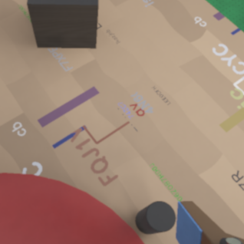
Prompt: Which is closer to the hand's fingertips, the cylinder or the block?
Response: cylinder

